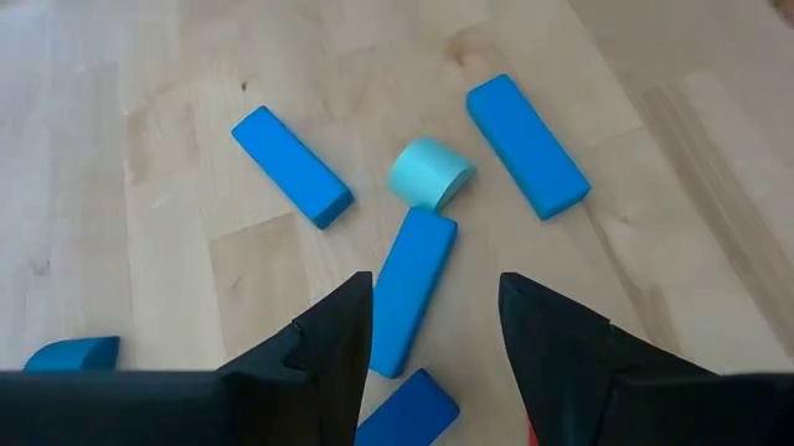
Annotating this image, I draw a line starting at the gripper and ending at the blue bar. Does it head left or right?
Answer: Left
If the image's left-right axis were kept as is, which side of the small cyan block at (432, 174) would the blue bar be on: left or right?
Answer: Left
